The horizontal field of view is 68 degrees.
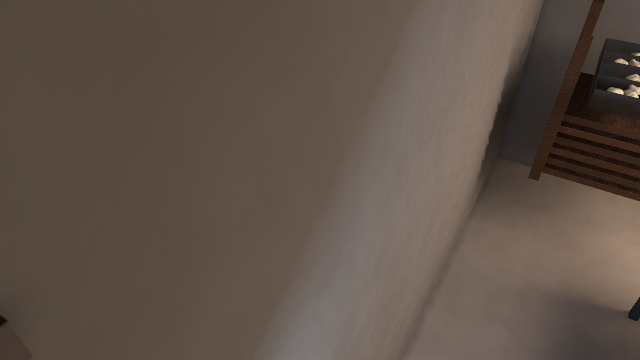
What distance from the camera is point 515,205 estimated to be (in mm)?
4145

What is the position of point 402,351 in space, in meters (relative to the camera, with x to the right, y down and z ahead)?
(0.512, 1.065, 2.944)

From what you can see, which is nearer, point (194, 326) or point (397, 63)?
point (194, 326)

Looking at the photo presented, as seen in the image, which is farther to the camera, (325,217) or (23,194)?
(325,217)

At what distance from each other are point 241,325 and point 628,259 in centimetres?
386.2

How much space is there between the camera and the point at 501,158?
467.2cm

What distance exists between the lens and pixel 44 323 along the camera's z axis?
0.42m

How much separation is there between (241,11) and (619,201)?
4597mm

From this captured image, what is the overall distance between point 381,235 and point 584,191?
361.1 cm

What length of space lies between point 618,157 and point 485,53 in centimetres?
155.4

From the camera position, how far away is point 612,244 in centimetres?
379.6

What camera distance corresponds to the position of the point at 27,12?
1.047ft

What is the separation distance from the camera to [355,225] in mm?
1162

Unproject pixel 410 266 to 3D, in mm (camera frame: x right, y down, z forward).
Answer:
(407, 389, 2132)

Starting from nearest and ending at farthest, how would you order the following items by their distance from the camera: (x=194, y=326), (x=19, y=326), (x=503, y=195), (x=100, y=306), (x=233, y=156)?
1. (x=19, y=326)
2. (x=100, y=306)
3. (x=233, y=156)
4. (x=194, y=326)
5. (x=503, y=195)

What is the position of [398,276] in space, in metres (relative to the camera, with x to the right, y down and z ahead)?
(0.321, 0.395, 1.939)

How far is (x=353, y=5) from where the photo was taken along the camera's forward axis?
756mm

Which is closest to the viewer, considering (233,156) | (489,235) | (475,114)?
(233,156)

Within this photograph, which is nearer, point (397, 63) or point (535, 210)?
point (397, 63)

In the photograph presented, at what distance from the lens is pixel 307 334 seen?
43.45 inches

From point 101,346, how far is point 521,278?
3536 mm

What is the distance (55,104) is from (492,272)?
3622 millimetres

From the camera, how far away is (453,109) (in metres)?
1.82
